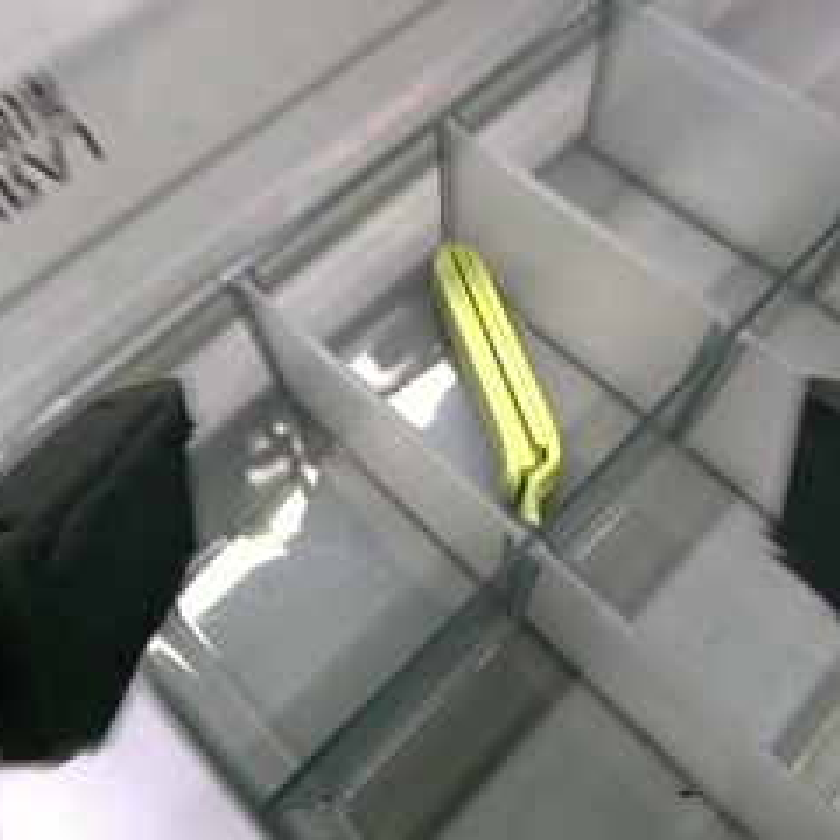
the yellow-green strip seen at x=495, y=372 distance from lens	5.8 inches.
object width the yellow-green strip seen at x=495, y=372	0.5 inches.
